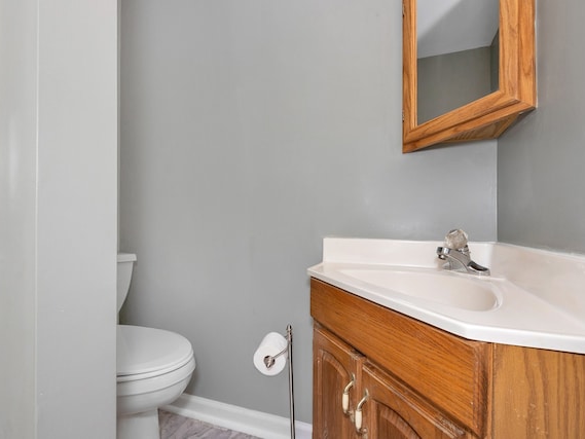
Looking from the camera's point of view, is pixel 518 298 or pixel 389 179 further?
pixel 389 179

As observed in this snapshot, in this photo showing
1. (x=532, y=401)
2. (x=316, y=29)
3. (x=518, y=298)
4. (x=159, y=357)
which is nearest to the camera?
(x=532, y=401)

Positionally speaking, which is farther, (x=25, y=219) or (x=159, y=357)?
(x=159, y=357)

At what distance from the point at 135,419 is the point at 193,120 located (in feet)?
4.12

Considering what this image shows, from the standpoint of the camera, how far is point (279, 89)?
1.36 metres

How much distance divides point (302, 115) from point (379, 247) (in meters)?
0.63

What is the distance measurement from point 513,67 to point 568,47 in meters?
0.14

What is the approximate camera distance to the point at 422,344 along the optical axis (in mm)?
559

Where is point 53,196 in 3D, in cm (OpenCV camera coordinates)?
(-40, -4, 51)

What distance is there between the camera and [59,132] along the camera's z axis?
52cm

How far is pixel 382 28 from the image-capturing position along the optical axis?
47.9 inches

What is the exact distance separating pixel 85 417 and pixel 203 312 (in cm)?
93

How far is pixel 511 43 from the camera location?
816mm

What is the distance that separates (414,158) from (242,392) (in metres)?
1.23

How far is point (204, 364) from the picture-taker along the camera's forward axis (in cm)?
148

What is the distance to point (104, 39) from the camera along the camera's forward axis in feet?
1.97

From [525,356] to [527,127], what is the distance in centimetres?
66

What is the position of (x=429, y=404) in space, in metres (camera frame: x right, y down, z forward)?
(0.24, 0.32, 0.56)

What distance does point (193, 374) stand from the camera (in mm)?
1489

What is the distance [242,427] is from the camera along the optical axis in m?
1.39

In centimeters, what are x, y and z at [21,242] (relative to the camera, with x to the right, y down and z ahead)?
(-43, 4, 49)

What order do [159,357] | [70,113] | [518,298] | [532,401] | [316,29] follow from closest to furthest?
[532,401]
[70,113]
[518,298]
[159,357]
[316,29]

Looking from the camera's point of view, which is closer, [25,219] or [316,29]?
[25,219]
